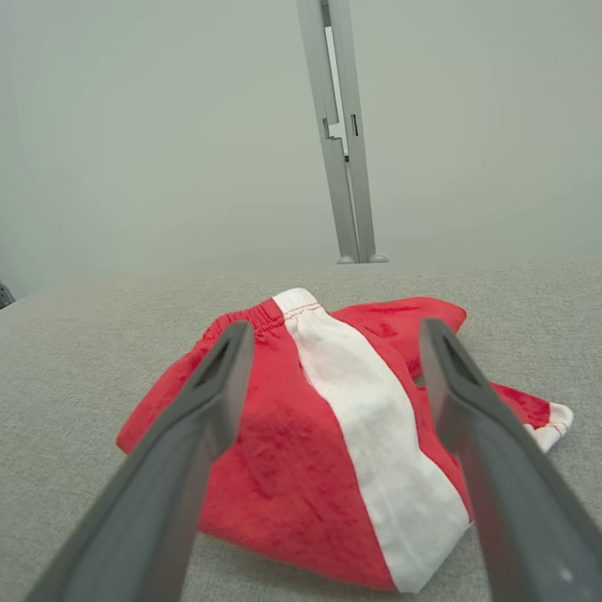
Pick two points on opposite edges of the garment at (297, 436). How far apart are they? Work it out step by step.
Actual size: about 12.5 cm
Endpoints: (288, 563), (308, 292)
Size in pixels = sqrt((308 - 288)^2 + (563 - 292)^2) = 272 px
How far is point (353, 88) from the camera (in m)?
0.685
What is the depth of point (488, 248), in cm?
75.1
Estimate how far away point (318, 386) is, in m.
0.184
